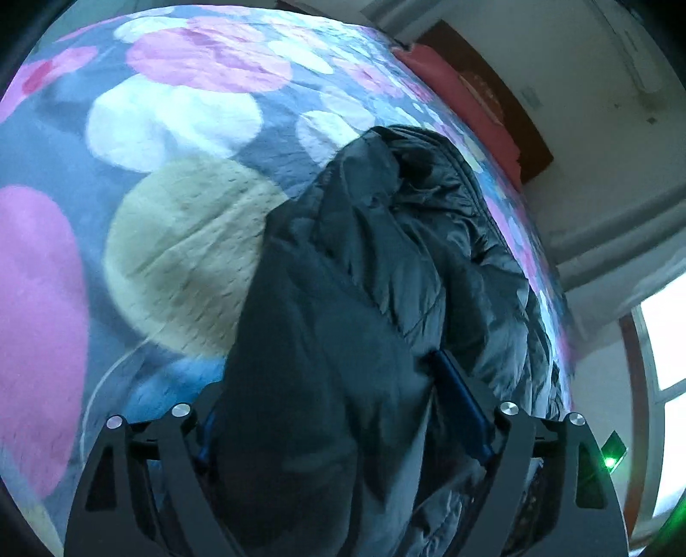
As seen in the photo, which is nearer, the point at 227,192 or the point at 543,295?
the point at 227,192

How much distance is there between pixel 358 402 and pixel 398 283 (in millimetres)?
54

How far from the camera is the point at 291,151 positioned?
0.16 metres

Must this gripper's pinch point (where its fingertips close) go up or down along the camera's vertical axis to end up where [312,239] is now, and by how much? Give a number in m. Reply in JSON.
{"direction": "up", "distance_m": 0.055}

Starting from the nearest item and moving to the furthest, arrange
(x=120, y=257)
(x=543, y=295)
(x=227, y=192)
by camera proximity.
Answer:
(x=120, y=257), (x=227, y=192), (x=543, y=295)

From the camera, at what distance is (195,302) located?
9.2 cm

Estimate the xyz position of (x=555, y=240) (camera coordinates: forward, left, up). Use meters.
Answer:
(0.963, -1.018, 0.222)

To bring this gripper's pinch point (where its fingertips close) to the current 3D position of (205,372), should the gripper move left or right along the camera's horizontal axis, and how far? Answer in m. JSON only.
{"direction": "left", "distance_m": 0.052}

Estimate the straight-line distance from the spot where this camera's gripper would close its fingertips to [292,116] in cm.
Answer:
18.1

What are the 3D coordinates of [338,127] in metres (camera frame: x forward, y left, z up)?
(0.211, 0.006, 0.146)

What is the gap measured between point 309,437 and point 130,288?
0.09m

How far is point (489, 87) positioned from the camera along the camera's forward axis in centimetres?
94.4

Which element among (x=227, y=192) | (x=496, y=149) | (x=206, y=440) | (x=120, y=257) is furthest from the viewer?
(x=496, y=149)

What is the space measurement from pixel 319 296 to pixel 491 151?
1380 millimetres

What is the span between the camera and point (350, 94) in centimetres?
27.1

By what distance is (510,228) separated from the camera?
1.826 feet

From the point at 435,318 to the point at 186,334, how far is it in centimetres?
11.0

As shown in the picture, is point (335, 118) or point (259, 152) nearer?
point (259, 152)

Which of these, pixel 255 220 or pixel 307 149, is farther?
pixel 307 149

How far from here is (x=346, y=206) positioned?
0.407 ft

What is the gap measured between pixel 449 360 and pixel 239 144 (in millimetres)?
162

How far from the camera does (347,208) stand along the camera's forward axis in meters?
0.12

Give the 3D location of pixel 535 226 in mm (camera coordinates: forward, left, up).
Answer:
(1148, -1051, 330)

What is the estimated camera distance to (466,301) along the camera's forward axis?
130 millimetres

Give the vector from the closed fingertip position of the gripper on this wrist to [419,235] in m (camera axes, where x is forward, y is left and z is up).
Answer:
(0.014, -0.043, 0.064)

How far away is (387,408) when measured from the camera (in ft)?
0.28
